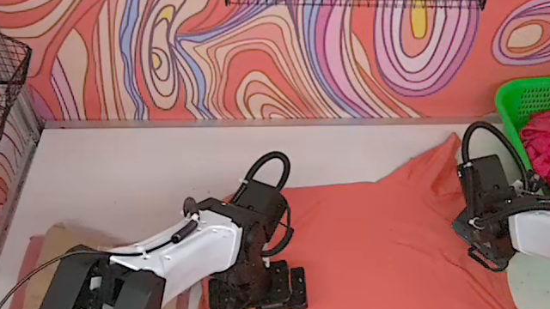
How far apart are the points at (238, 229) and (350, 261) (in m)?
0.36
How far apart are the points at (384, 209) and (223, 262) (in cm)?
46.9
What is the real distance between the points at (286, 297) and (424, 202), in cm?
35.7
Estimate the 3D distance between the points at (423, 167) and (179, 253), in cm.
62.8
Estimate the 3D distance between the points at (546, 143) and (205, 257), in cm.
70.5
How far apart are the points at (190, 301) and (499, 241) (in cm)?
47.9
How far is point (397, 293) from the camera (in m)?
0.99
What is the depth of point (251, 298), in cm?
84.4
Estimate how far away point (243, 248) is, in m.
0.74
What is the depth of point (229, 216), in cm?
71.6
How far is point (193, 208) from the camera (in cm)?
72.7
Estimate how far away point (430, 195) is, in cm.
111.4
